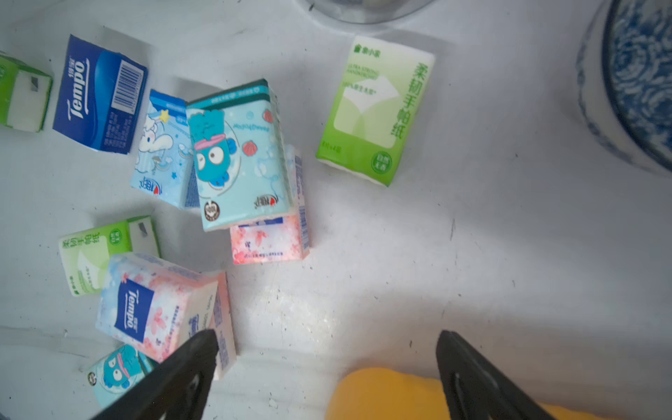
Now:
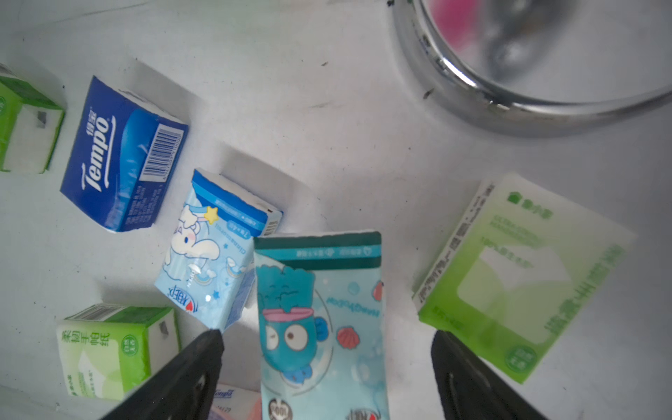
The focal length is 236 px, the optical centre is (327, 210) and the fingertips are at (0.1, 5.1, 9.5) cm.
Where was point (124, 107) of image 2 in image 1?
[94, 50]
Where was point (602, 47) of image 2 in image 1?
out of view
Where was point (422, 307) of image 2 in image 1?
[318, 148]
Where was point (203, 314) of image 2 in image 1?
[167, 194]
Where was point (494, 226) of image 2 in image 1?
[349, 72]
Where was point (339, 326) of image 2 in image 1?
[243, 141]
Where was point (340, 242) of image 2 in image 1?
[239, 88]
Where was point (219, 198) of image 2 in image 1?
[168, 102]
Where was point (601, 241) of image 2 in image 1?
[411, 63]
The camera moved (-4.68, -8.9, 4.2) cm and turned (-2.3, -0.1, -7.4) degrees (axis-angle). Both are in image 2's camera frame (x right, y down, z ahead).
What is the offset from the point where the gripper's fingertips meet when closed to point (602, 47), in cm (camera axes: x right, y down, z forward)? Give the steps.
Same point in image 1: out of view, so can't triangulate
Depth by eye ≈ 10.0 cm
Right of the camera ≈ 11.7 cm
Down from the camera ≈ -6.4 cm
Offset = (right, down, depth) - fingertips = (11.7, -6.4, 10.0) - (0.1, 5.1, 9.5) = (11.6, -11.5, 0.5) cm
If I closed now, would that point be between the fingertips? no
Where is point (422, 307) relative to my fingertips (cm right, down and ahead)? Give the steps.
Same point in image 1: (318, 148)
Lens distortion: small
Without the rotation = (318, 148) rotated by (2.3, 0.1, 7.4) degrees = (327, 137)
Disparity in y = 137 - 307 = -170 px
Pixels from centre = 137 - 210 = -73 px
Depth = (focal length * move down - pixels from centre * move ahead) / disparity = (236 * (-8.9) - (-73) * 4.2) / (-170) = (-2100.4 - (-306.6)) / (-170) = -1793.8 / (-170) = 10.6 cm
Right of the camera ≈ 4.3 cm
Down from the camera ≈ 4.0 cm
Offset = (right, down, depth) - fingertips = (4.3, 4.0, 10.6) - (0.1, 5.1, 9.5) = (4.2, -1.1, 1.1) cm
If I closed now, would that point be between the fingertips? maybe
